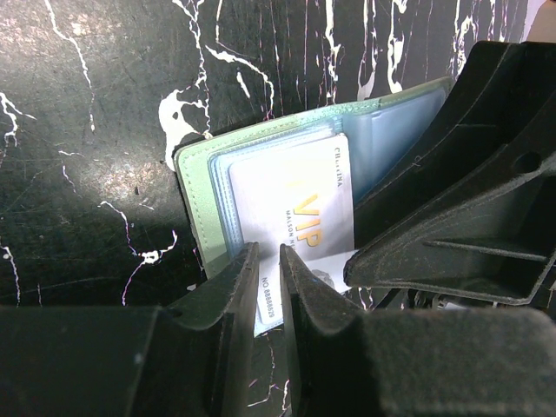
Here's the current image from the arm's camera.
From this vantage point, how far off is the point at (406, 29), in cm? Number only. 23.1
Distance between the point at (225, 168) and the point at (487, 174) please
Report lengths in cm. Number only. 10.1
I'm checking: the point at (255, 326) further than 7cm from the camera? yes
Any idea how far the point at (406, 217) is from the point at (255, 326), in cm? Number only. 8.8
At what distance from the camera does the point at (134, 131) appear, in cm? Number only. 11.2
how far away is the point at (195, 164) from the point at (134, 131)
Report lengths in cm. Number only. 2.5
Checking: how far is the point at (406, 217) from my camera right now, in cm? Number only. 14.3
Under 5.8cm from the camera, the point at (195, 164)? no
